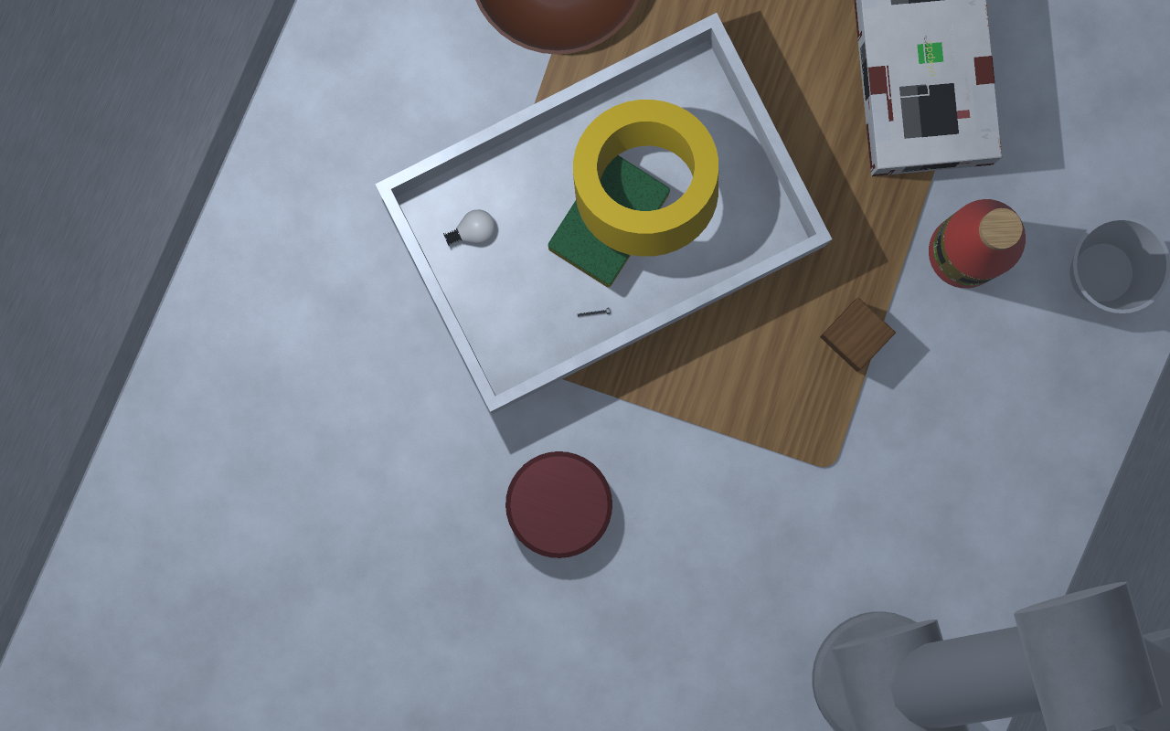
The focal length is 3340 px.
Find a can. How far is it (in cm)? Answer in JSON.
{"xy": [558, 504], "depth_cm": 265.1}
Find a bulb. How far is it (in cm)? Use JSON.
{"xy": [473, 228], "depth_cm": 266.2}
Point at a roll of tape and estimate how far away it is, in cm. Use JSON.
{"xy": [638, 132], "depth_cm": 262.7}
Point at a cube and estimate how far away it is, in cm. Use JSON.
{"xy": [857, 334], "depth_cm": 264.8}
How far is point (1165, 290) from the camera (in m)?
2.694
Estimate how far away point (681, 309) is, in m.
2.615
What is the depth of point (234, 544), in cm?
268.4
